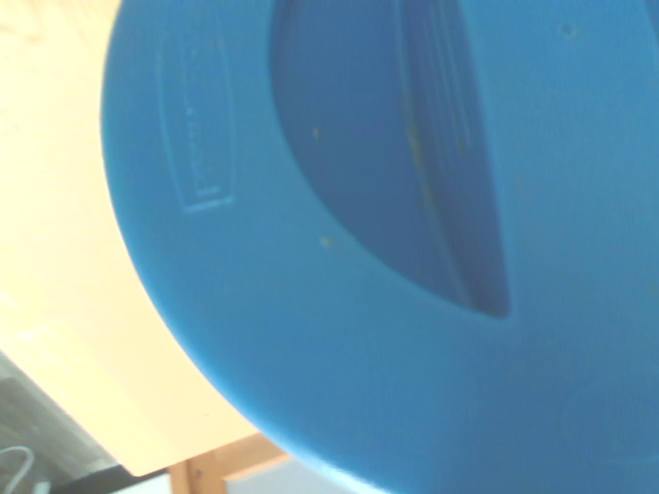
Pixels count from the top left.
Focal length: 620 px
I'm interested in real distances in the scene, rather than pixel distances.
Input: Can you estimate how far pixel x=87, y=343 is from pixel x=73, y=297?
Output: 4.0 cm
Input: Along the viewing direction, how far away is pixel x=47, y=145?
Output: 29.1 cm
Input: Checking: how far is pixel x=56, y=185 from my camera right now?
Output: 30.6 cm
